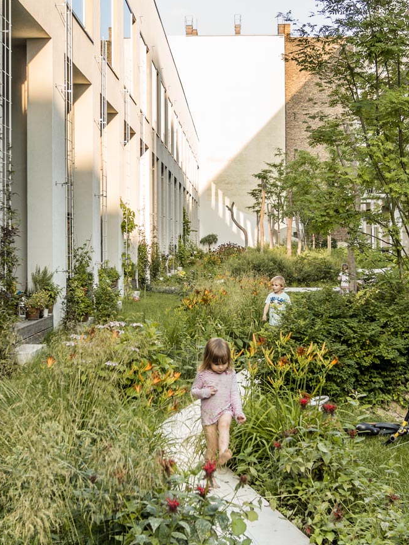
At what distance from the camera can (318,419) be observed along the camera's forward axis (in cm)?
529

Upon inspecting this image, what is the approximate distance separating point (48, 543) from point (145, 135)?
20477mm

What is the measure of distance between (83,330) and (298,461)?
9.59ft

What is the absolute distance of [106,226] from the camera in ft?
50.6

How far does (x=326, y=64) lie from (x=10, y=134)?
21.5 feet

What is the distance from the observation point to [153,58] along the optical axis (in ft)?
82.5

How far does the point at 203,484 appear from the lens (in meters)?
3.97

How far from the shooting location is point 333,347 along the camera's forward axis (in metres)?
7.80

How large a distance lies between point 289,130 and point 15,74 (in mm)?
42423

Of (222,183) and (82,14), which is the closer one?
(82,14)

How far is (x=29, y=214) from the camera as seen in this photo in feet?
35.6

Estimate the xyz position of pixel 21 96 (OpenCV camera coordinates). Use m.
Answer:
(-3.01, -2.90, 11.34)

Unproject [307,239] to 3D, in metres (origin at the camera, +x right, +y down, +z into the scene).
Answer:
(6.59, -2.10, 45.32)

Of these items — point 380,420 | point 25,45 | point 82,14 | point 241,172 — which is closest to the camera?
point 380,420

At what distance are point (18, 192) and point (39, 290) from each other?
1804 mm

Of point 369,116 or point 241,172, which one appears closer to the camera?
point 369,116

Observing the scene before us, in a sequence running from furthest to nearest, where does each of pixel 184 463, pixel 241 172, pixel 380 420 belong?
pixel 241 172
pixel 380 420
pixel 184 463

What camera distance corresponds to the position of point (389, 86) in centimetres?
1190

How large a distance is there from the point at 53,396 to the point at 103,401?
36 centimetres

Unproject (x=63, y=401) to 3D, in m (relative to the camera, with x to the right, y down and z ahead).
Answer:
(-0.87, 0.79, 4.36)

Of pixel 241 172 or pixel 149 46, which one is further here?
pixel 241 172

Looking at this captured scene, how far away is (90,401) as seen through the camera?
4.61 m

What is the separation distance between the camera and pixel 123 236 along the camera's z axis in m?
17.9
